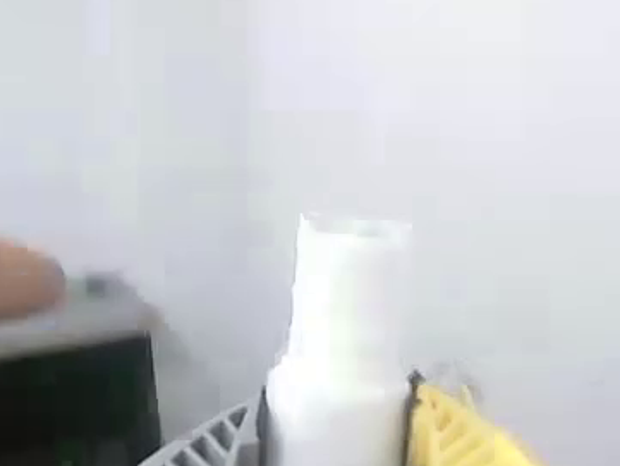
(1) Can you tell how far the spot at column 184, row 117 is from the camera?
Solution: approx. 139.9 cm
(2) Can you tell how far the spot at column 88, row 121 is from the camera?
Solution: approx. 148.0 cm
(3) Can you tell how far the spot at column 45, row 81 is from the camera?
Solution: approx. 146.5 cm
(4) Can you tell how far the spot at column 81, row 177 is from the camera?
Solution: approx. 150.5 cm
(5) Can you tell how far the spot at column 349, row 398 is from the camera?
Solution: approx. 12.9 cm
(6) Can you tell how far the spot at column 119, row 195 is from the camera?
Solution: approx. 150.6 cm
